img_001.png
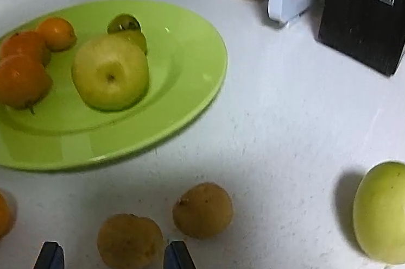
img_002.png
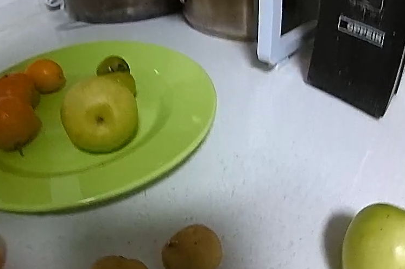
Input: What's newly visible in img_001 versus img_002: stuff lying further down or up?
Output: Down
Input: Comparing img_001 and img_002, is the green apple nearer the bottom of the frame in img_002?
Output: Yes
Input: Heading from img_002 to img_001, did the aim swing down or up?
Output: Down
